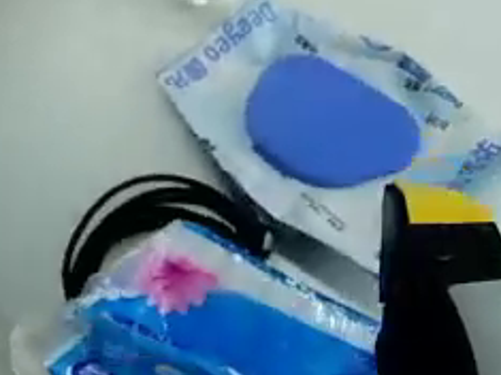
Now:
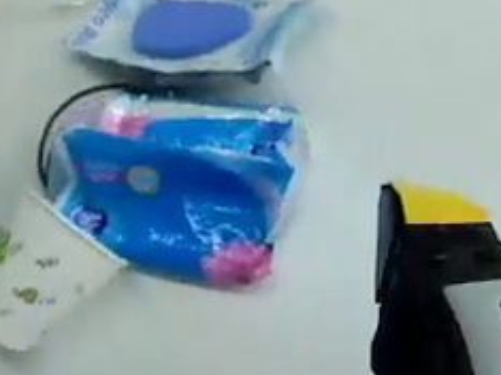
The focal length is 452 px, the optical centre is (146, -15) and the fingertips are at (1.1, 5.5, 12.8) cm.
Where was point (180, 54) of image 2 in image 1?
[301, 174]
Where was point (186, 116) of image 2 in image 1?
[268, 301]
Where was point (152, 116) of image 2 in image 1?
[223, 281]
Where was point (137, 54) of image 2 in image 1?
[246, 144]
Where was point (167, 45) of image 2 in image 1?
[287, 152]
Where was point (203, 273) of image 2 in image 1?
out of view
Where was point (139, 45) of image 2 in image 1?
[253, 130]
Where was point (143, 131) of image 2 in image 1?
[200, 299]
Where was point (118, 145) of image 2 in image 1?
[146, 332]
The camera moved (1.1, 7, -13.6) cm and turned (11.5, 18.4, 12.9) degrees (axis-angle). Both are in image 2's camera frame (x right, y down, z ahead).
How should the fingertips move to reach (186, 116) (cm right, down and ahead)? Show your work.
In image 1: (268, 301)
Lens distortion: too large to triangulate
Depth ≈ 26.9 cm
Right of the camera ≈ 2.5 cm
Down from the camera ≈ 8.1 cm
From the fingertips = (right, down, depth) - fingertips = (2.5, 8.1, 26.9) - (1.1, 5.5, 12.8) = (1.4, 2.6, 14.1) cm
If I closed now, would that point be between the fingertips? no
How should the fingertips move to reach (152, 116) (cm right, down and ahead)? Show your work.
In image 1: (223, 281)
Lens distortion: too large to triangulate
Depth ≈ 27.6 cm
Right of the camera ≈ 0.4 cm
Down from the camera ≈ 8.3 cm
From the fingertips = (right, down, depth) - fingertips = (0.4, 8.3, 27.6) - (1.1, 5.5, 12.8) = (-0.7, 2.8, 14.8) cm
If I closed now, would that point be between the fingertips? no
